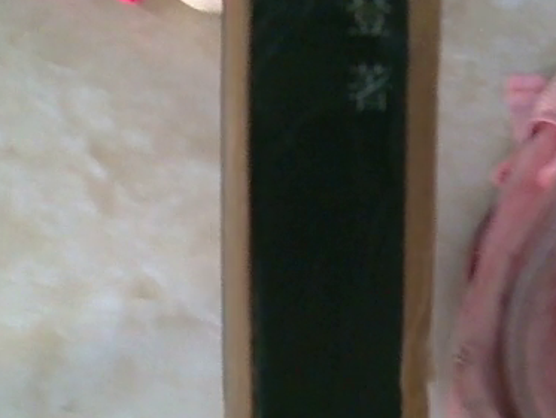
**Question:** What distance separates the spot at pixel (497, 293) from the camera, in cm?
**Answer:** 26.1 centimetres.

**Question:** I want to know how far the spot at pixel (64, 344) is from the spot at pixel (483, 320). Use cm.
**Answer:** 20.8 centimetres.

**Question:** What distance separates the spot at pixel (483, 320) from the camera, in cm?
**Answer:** 25.5 centimetres.

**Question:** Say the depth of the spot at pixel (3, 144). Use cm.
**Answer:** 36.1 centimetres.

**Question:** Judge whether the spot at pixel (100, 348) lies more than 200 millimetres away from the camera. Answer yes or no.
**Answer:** Yes.

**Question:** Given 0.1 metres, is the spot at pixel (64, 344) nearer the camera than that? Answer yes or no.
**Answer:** No.

